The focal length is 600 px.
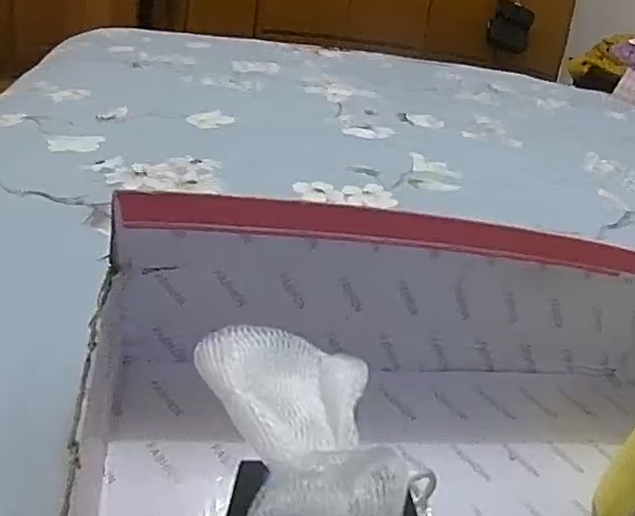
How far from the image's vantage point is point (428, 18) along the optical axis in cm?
277.7

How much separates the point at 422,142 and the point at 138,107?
34.4 cm

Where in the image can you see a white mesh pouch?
(316,492)

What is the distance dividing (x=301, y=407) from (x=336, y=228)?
12.7 centimetres

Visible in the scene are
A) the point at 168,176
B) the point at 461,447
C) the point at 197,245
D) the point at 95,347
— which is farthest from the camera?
the point at 168,176

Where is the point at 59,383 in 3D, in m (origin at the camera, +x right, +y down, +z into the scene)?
(-0.120, 0.056, 0.255)

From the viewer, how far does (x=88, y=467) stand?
0.181 meters

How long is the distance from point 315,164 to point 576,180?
0.359m

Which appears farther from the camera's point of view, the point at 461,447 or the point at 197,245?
the point at 461,447

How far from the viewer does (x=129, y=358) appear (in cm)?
26.8

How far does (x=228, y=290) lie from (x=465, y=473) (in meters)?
0.132

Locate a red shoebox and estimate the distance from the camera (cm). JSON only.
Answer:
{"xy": [399, 233], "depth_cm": 24.5}

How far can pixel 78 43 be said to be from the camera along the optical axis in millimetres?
1110

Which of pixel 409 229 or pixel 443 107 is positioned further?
pixel 443 107

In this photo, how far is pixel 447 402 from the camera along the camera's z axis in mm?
283

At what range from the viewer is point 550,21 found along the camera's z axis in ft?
9.347

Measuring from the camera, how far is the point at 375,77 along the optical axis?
3.476 feet

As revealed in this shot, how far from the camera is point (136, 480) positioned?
0.708 feet

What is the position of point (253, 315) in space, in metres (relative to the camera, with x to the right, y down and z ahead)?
(-0.028, 0.025, 0.264)
